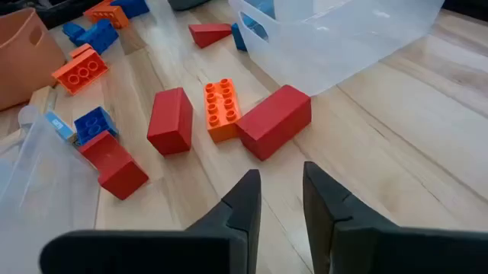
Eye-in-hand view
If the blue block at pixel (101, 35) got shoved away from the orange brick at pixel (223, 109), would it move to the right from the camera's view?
no
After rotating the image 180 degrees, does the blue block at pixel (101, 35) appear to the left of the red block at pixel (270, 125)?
no
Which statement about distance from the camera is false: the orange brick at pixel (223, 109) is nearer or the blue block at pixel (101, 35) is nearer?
the blue block is nearer
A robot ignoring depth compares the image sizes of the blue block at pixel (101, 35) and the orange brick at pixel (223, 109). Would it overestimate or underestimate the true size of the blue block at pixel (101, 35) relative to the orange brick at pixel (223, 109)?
underestimate
